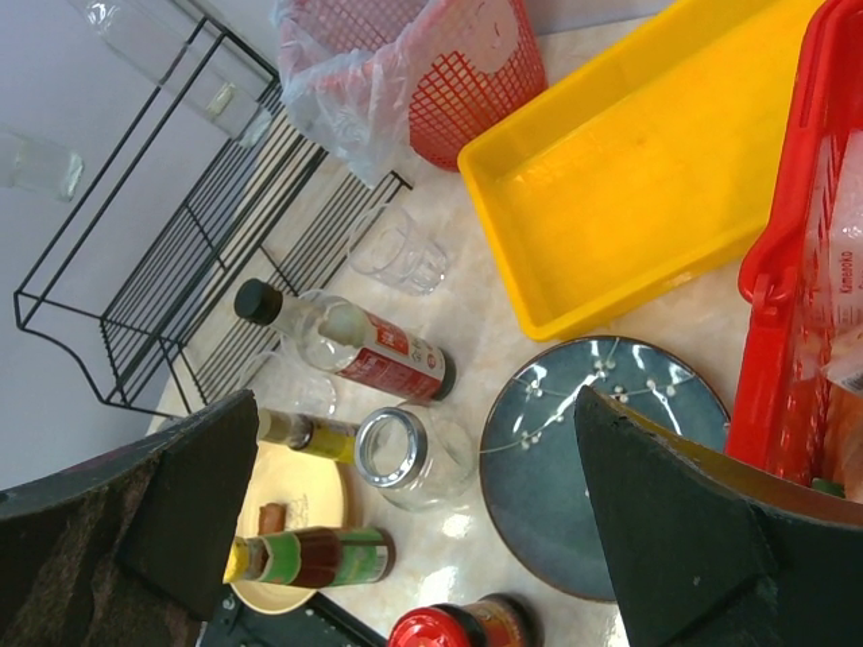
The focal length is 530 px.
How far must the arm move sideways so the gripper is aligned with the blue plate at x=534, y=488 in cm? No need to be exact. The left/right gap between the gripper fingers and the blue plate measures 10 cm to the right.
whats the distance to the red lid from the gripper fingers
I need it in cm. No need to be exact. The red lid sits 27 cm from the gripper's fingertips.
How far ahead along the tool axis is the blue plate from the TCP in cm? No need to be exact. Depth-wise, along the approach, the blue plate lies in front of the fingers by 11 cm.
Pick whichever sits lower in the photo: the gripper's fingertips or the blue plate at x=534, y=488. In the photo, the blue plate at x=534, y=488 appears lower than the gripper's fingertips.
